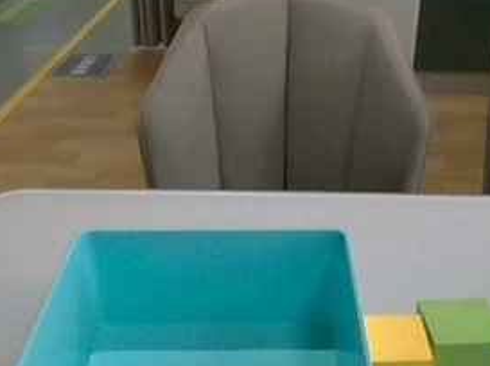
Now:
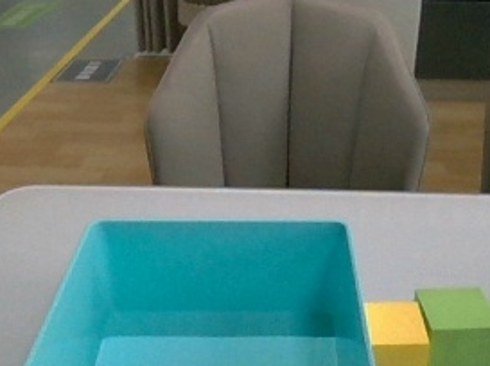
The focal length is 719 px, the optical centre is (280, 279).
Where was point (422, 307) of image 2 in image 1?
[425, 320]
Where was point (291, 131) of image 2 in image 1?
[288, 131]
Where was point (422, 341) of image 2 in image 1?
[425, 357]
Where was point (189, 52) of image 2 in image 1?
[183, 49]
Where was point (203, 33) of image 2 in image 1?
[198, 28]
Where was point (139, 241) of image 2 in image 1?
[128, 251]
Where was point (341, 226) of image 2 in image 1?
[340, 235]
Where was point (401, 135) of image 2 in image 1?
[401, 134]
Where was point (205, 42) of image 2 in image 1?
[199, 38]
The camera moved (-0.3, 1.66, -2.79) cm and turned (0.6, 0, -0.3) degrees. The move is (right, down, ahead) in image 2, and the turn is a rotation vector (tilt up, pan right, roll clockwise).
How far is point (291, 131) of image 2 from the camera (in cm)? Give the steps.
Match in image 1: (288, 131)
Lens distortion: small
Without the rotation = (288, 131) rotated by (-0.6, 0, 0.3) degrees = (289, 139)
Parallax in y = 139 - 131 = 8 px, too small to triangulate
Estimated depth ≈ 109.4 cm
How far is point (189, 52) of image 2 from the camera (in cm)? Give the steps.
Match in image 1: (183, 49)
Lens distortion: small
Without the rotation = (183, 49) rotated by (-0.6, 0, 0.3) degrees = (185, 57)
Parallax in y = 57 - 52 = 5 px, too small to triangulate
Estimated depth ≈ 103.3 cm
